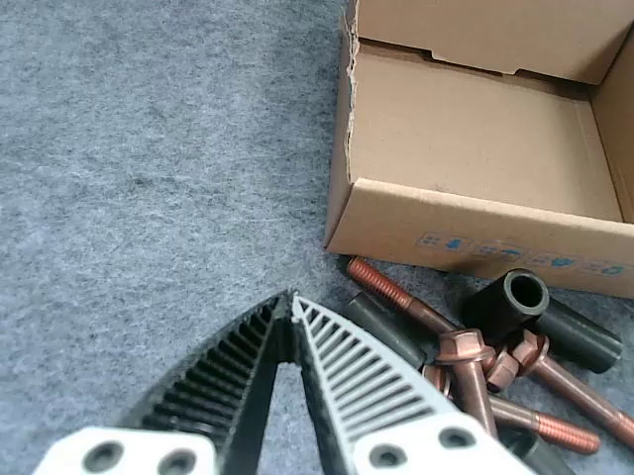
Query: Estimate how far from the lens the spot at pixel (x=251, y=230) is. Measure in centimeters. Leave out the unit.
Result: 18.9
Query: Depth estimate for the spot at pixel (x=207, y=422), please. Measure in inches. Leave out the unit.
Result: 3.2
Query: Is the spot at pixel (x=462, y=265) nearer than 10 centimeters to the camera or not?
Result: Nope
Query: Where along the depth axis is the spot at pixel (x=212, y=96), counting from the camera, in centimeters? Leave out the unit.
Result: 21.8
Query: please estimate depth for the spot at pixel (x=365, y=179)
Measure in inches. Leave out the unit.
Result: 5.7
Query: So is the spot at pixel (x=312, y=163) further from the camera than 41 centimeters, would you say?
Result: Nope
